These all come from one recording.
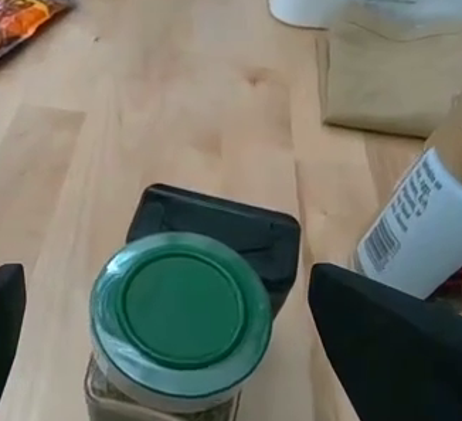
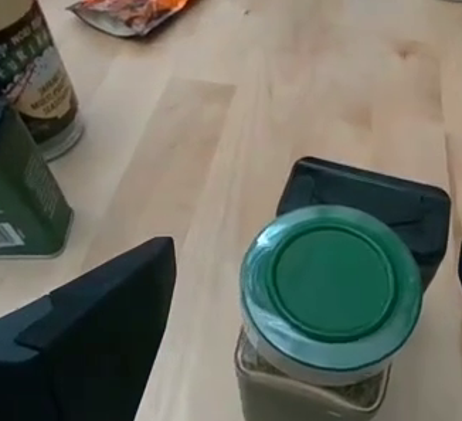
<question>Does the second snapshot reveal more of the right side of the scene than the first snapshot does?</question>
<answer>No</answer>
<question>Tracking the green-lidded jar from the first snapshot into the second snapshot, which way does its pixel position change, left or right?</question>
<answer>Right</answer>
